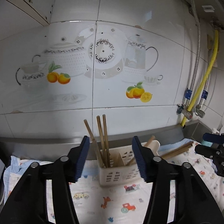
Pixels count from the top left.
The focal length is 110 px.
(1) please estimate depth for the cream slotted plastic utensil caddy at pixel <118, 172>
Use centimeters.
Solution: Roughly 24.5 cm from the viewpoint.
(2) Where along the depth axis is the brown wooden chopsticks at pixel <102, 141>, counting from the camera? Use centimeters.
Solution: Roughly 25.9 cm from the viewpoint.
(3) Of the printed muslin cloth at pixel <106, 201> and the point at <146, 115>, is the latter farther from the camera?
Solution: yes
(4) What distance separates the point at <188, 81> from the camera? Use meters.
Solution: I'd estimate 0.365 m.
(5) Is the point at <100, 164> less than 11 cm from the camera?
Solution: no
